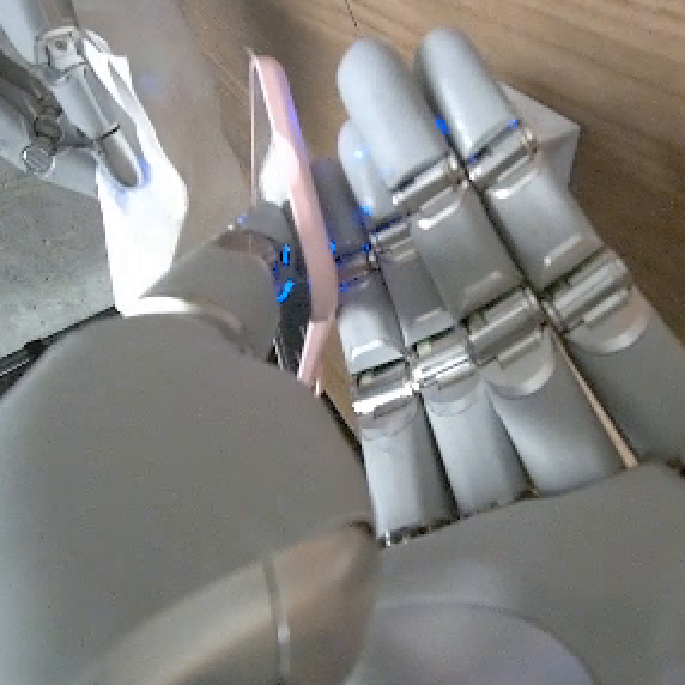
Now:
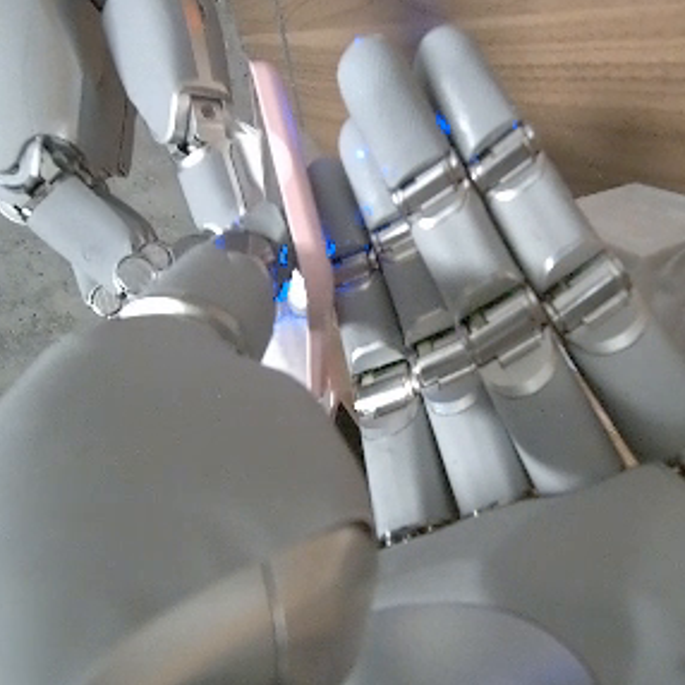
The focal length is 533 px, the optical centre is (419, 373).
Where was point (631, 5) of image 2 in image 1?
out of view
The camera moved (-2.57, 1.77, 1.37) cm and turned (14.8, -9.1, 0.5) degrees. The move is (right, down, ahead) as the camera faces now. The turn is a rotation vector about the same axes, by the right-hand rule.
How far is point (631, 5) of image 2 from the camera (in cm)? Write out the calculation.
In image 1: out of view, so can't triangulate
Depth by eye: about 19.7 cm
